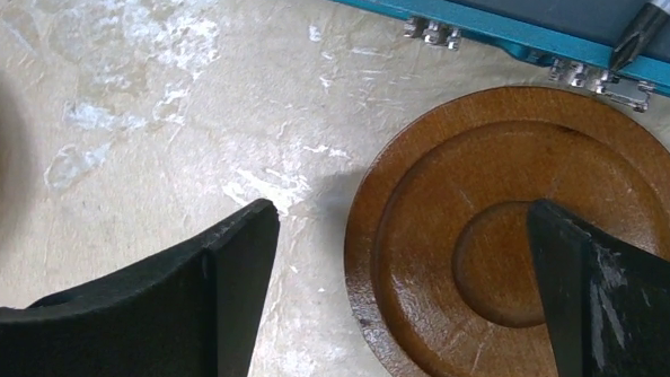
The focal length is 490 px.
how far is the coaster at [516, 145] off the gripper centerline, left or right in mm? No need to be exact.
right by 34 mm
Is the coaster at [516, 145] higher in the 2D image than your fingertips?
yes
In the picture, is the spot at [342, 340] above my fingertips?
no
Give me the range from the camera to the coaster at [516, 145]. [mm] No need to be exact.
148 mm
